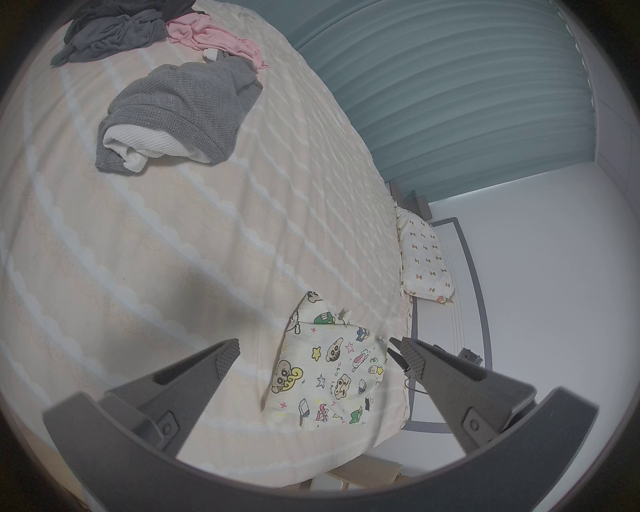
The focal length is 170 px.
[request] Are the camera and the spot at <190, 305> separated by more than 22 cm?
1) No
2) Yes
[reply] 1)
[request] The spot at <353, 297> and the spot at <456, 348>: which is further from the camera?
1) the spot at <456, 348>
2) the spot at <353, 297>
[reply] 1)
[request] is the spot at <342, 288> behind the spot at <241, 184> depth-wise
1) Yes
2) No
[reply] 1)
